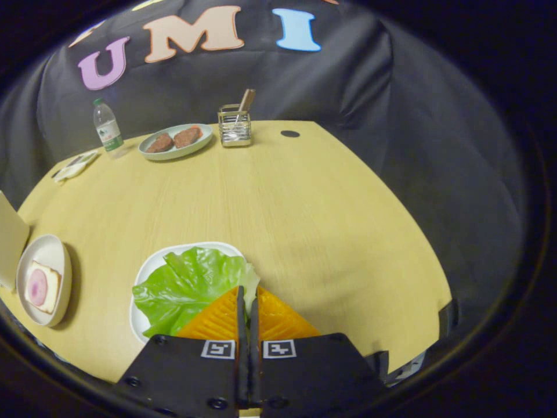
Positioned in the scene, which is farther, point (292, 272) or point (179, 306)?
point (292, 272)

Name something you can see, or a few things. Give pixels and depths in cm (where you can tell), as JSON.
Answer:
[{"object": "bread slice", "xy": [43, 287]}, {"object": "pale toaster", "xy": [0, 238]}, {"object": "white tray", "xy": [153, 264]}, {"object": "leafy greens", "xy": [191, 284], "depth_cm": 15.4}, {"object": "metal holder", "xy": [234, 125], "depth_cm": 43.4}, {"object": "white plate", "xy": [49, 249]}]

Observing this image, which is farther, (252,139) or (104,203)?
(252,139)

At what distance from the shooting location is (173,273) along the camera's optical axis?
0.519 ft

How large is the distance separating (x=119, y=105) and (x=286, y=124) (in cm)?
73.0

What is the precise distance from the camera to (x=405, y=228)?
11.89 inches

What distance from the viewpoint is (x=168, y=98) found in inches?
21.34

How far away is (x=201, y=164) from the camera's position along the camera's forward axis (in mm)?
397

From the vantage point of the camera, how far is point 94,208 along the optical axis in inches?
10.12

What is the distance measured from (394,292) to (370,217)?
157 mm

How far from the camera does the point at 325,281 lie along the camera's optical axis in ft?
0.72

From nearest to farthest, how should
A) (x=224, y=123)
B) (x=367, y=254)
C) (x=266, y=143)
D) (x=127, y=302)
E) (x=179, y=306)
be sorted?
(x=179, y=306)
(x=127, y=302)
(x=367, y=254)
(x=224, y=123)
(x=266, y=143)

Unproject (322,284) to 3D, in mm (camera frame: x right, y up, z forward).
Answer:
(58, -105, 216)

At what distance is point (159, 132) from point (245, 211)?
0.48 m

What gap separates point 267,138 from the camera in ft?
1.72

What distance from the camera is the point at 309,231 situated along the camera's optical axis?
280 millimetres

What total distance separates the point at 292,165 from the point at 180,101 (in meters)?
0.58

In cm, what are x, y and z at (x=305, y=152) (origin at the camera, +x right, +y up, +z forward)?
(7.3, 16.6, 47.2)
